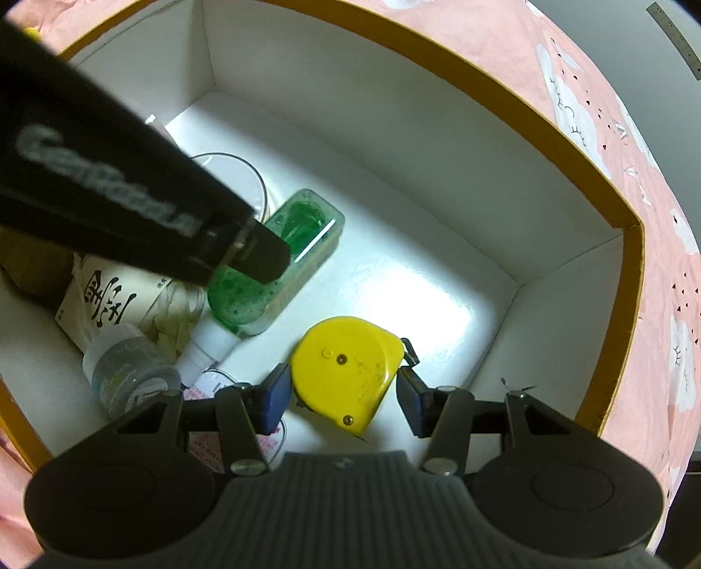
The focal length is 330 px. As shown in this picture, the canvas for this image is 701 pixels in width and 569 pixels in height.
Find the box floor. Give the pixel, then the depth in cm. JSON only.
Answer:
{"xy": [421, 302], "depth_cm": 19.9}

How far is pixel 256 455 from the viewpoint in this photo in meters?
0.061

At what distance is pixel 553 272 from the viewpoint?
0.585 feet

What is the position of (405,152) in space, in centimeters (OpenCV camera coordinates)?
(3.4, -8.6, 18.1)

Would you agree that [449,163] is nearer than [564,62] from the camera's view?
Yes

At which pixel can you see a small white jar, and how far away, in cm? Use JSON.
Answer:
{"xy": [127, 368], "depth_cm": 11.2}

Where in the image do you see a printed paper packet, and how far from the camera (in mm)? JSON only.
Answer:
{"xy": [110, 298], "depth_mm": 143}

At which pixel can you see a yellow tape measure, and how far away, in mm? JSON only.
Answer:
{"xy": [344, 374], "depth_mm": 139}

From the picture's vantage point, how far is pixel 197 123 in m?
0.201

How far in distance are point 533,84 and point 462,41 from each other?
0.111 meters

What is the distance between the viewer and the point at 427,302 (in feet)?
0.657

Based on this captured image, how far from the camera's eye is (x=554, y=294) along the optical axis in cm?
16.3

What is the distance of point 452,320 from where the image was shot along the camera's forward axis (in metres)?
0.201

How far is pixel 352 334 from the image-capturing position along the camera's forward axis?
0.144 metres

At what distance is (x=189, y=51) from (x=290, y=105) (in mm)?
91

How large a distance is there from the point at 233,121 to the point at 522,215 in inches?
8.03

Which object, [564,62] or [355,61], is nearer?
[355,61]

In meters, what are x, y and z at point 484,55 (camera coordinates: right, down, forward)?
(0.163, -0.285, 0.287)

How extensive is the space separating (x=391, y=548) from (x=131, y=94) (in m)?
0.253

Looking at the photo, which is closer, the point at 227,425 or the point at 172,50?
the point at 227,425

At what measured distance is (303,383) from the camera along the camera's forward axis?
139 mm
